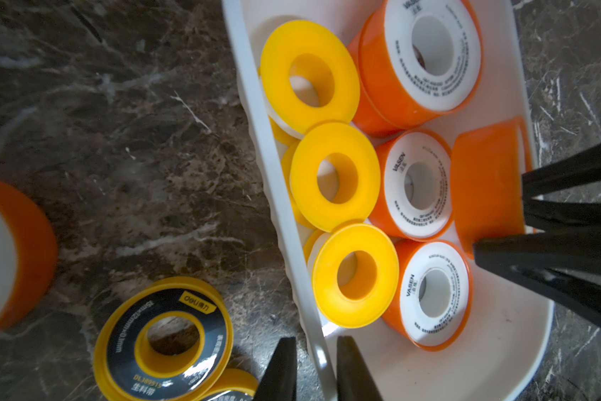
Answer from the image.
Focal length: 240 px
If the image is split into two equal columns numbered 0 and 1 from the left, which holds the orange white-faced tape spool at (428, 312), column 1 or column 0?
column 1

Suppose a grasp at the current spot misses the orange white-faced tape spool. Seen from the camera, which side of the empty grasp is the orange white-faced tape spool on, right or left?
right

